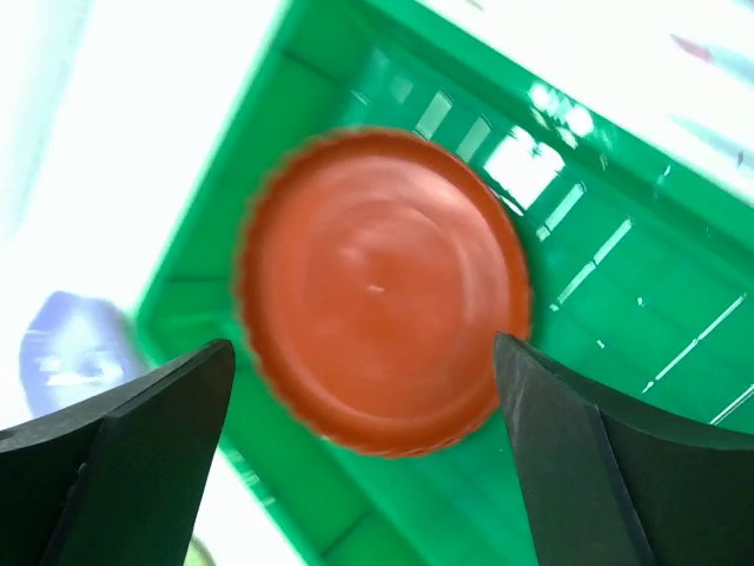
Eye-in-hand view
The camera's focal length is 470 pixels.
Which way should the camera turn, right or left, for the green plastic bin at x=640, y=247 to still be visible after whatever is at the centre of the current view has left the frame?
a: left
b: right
b
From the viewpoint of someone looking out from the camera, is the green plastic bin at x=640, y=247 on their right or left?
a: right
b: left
a
